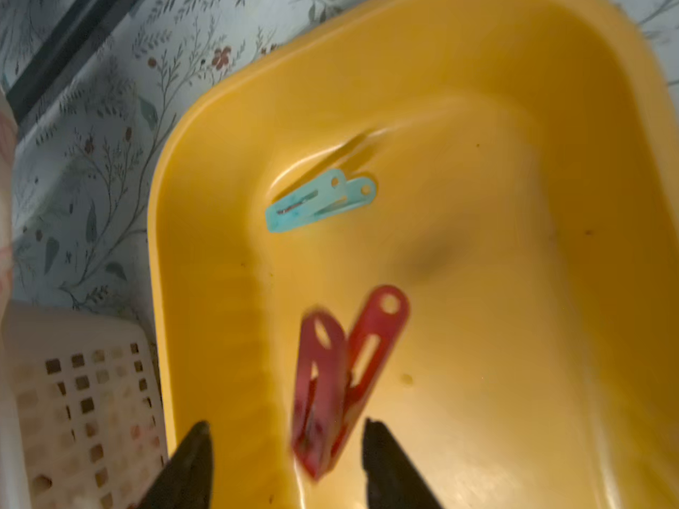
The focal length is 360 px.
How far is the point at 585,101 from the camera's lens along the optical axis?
11.4 cm

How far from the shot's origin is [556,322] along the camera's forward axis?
0.148m

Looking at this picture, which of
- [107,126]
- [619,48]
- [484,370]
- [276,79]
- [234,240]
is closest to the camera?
[619,48]

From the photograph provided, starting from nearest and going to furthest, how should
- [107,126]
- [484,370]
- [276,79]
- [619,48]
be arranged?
[619,48] → [276,79] → [484,370] → [107,126]

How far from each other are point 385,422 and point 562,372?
73 millimetres

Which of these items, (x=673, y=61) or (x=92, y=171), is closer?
(x=673, y=61)

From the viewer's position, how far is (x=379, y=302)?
173 millimetres

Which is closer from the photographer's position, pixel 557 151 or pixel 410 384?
pixel 557 151

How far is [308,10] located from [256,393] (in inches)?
7.61

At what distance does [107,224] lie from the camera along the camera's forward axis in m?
0.253

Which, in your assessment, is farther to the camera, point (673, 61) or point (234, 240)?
point (234, 240)

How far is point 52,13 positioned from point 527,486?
1.501ft

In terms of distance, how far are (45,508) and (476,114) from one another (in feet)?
0.769

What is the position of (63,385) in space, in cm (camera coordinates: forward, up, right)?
(15.8, -5.8, -13.1)

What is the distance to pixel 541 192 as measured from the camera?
0.151m

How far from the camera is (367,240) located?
0.177 metres

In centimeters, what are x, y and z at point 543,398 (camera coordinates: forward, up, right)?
(15.0, -5.0, 7.5)

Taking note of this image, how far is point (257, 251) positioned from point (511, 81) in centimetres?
13.6

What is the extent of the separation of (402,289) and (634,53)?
0.106 meters

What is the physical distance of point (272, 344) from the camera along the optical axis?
195 mm

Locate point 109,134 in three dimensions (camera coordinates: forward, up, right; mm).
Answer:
(253, 87, -178)

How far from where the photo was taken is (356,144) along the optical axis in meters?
0.178

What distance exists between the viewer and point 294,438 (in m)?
0.187
